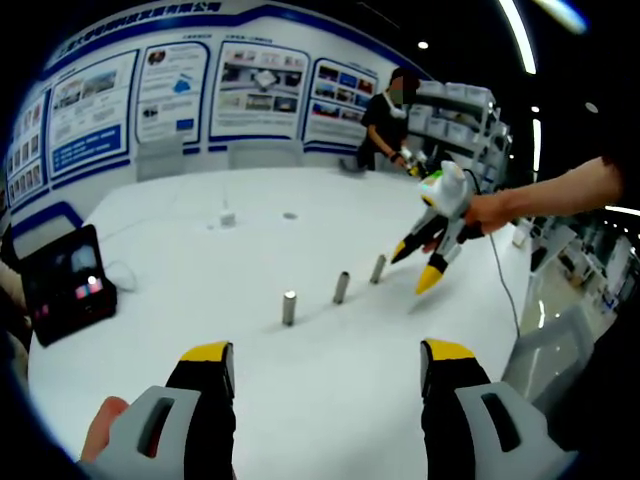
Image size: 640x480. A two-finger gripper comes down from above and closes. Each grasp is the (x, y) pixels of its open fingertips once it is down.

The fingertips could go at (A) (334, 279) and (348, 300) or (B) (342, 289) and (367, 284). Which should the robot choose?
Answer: A

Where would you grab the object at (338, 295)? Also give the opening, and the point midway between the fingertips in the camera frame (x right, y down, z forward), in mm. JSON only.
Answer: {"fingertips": [[322, 287], [359, 291]], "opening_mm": 57, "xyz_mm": [26, 66, 311]}

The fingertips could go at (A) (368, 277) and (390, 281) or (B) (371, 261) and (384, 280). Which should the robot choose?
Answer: B

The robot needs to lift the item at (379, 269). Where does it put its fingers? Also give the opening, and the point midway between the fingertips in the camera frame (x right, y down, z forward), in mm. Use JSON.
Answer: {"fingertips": [[367, 268], [388, 272]], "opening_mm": 40, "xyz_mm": [96, 44, 366]}

